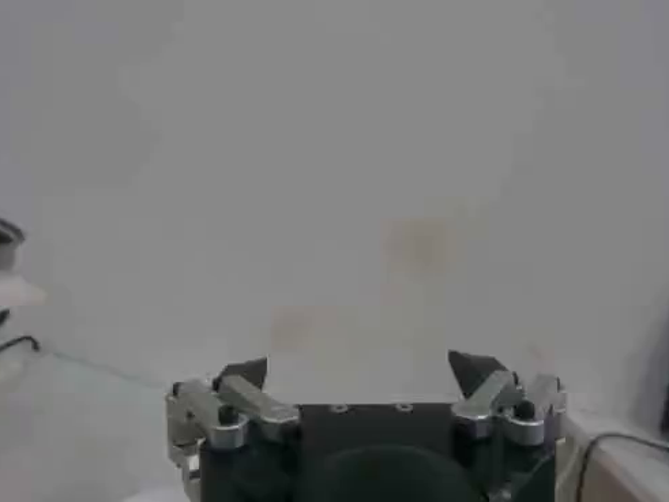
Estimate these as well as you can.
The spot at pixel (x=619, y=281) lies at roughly 24.5 in from the camera.
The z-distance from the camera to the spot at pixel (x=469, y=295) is 25.0 in.
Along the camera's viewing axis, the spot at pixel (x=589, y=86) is 23.7 in out.
